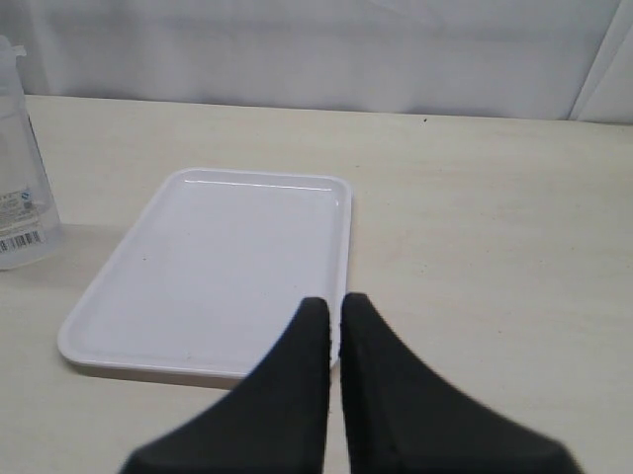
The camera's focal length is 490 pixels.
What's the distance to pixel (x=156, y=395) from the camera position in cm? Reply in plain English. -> 32.5 cm or so.
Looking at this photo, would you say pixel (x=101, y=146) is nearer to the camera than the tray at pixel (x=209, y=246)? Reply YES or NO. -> NO.
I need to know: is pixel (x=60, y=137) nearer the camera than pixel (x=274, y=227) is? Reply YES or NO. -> NO.
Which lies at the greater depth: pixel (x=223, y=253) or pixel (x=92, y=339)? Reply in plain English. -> Pixel (x=223, y=253) is farther.
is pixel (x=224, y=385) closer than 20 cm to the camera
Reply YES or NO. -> NO.
